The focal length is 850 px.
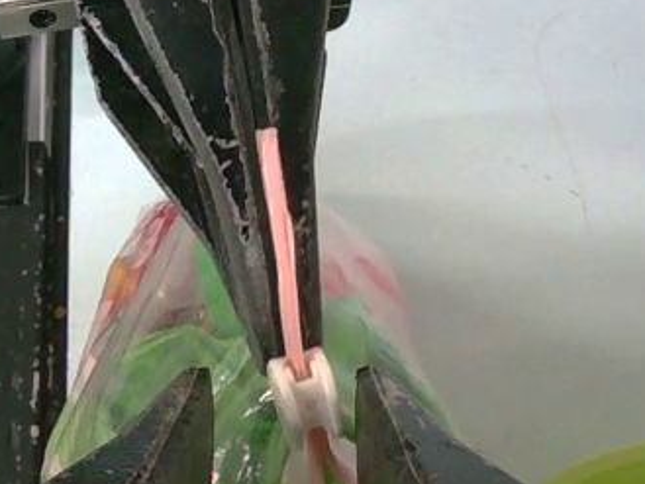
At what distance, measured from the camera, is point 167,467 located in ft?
0.316

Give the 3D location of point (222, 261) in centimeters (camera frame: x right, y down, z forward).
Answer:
(-1.9, 0.4, 15.8)

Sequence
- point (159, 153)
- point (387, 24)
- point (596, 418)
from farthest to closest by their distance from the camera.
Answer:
point (387, 24), point (596, 418), point (159, 153)

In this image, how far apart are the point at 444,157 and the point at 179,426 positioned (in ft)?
1.435

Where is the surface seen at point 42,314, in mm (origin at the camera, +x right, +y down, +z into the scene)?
(-155, 40, 458)

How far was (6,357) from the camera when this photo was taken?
44.3cm

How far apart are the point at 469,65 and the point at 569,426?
0.241 meters

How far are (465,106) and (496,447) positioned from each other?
0.716 feet

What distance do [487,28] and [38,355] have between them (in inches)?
14.08

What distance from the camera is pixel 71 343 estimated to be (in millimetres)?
454

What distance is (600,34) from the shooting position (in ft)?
1.920

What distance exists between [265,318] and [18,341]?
338 mm

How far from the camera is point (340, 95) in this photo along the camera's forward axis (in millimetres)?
542

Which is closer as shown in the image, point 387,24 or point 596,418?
point 596,418

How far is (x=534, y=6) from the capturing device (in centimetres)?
58.9

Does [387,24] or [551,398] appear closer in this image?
[551,398]

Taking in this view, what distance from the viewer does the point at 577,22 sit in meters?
0.587

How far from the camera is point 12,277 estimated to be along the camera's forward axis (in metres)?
0.463

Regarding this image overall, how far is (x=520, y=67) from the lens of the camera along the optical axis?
1.857 feet

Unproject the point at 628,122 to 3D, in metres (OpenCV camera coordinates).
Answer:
(0.196, -0.076, 0.557)

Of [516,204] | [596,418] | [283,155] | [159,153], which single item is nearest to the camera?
[283,155]

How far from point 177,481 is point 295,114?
72mm

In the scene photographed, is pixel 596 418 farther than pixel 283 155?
Yes
